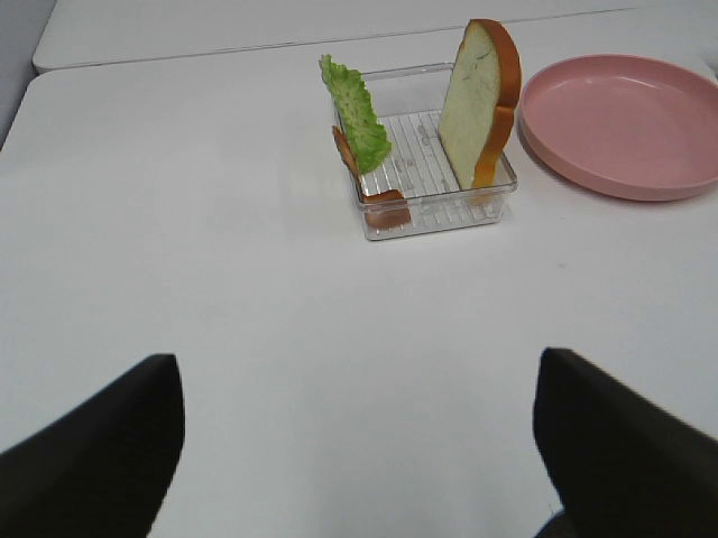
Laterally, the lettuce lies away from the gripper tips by 1.5 centimeters to the right.
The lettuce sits 50.3 centimeters from the camera.
